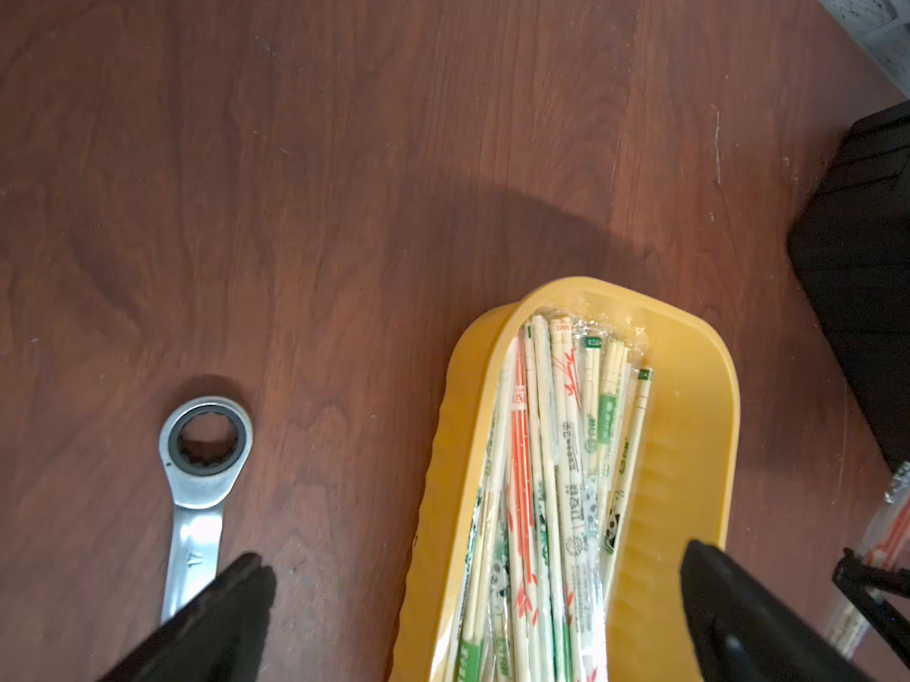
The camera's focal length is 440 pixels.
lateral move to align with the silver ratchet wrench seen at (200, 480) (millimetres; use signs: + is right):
-109
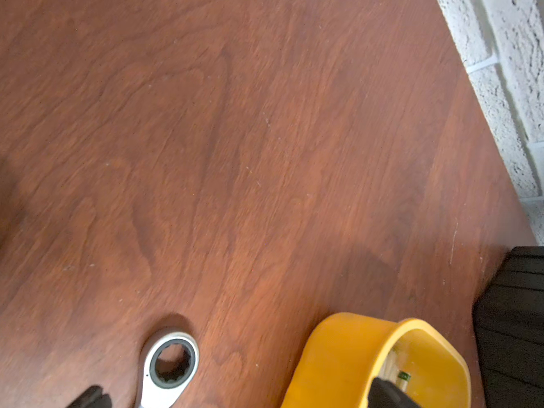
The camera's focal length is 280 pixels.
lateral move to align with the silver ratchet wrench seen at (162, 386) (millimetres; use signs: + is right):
-44
